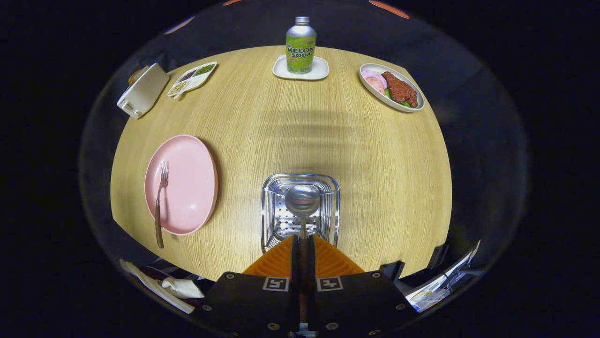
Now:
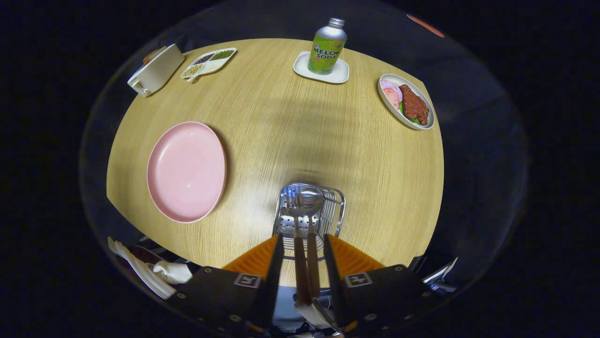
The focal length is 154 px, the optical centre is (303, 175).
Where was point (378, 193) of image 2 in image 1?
[382, 183]
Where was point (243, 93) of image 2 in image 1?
[228, 102]
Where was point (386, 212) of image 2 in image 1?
[394, 202]
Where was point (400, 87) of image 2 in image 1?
[382, 74]
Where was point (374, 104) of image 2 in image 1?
[360, 94]
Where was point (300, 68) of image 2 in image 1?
[279, 71]
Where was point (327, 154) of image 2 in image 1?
[318, 149]
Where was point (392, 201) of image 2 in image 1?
[399, 189]
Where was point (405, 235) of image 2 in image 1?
[421, 225]
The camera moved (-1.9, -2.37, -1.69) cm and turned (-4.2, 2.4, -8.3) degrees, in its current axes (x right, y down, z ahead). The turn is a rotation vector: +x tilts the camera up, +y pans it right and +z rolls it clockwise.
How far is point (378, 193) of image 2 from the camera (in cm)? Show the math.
Same point in image 1: (382, 183)
Lens distortion: too large to triangulate
Depth by eye ≈ 27.3 cm
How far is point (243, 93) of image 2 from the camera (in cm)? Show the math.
Same point in image 1: (228, 102)
Lens distortion: too large to triangulate
Depth by eye ≈ 26.6 cm
